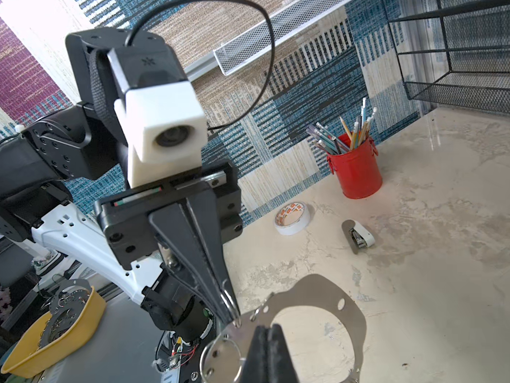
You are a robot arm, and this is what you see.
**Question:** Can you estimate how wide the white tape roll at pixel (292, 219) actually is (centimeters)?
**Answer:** Roughly 8.4 centimeters.

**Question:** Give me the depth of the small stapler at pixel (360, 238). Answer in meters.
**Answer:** Somewhere near 0.448 meters.

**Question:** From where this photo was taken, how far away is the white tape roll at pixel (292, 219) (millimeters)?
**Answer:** Somewhere near 594 millimeters.

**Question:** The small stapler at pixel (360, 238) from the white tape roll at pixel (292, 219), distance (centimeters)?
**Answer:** Just about 18.4 centimeters.

